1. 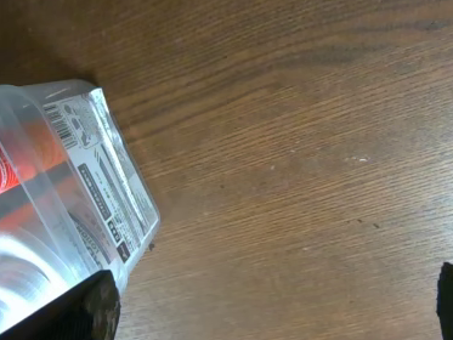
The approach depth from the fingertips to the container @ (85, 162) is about 11 cm.
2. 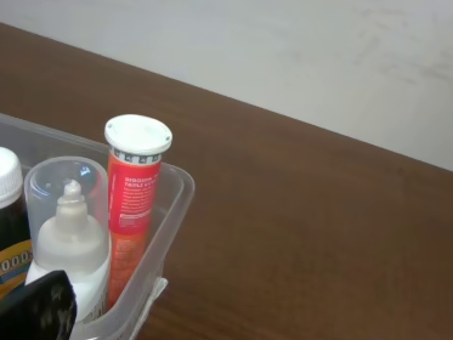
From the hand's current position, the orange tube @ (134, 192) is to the left.
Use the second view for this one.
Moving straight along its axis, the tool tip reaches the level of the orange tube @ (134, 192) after 11 cm.
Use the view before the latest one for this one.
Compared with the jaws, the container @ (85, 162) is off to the left.
